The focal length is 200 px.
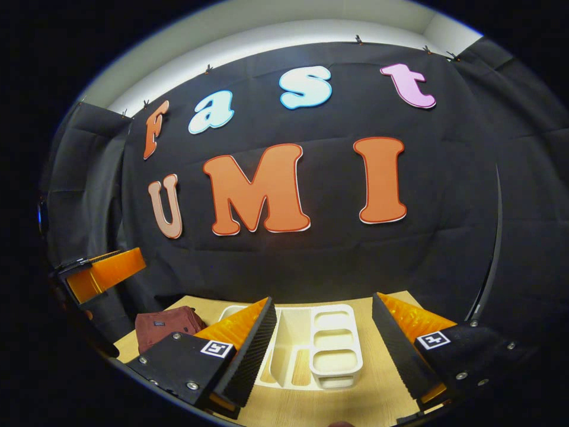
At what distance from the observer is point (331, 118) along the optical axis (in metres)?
0.565

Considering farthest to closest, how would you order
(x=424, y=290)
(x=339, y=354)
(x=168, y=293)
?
(x=168, y=293) > (x=424, y=290) > (x=339, y=354)

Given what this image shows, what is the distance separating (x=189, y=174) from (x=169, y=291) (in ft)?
2.374

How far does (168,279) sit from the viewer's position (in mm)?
842

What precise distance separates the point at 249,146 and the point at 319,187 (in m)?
0.302

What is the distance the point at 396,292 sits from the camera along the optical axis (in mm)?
625

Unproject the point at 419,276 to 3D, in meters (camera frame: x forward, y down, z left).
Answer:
(0.587, 0.294, -0.539)

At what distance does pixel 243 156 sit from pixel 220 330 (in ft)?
2.069

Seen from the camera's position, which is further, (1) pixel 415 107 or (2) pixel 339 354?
(1) pixel 415 107

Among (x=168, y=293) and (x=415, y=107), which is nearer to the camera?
(x=415, y=107)

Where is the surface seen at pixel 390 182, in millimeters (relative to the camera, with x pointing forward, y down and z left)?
(555, -122, -348)

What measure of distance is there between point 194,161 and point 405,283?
1038 millimetres

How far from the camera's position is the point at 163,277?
82.7 centimetres

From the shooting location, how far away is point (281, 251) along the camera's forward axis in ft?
2.188

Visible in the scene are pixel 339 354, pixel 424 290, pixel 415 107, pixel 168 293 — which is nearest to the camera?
pixel 339 354

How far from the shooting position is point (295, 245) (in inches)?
25.69

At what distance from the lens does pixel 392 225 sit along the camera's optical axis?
0.581 m

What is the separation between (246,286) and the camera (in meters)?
0.741

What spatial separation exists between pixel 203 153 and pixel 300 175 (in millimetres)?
418

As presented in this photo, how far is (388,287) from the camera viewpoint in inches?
24.68

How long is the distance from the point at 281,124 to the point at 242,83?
350mm

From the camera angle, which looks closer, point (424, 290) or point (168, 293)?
point (424, 290)

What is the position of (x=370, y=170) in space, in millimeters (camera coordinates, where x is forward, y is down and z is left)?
(562, -163, -275)
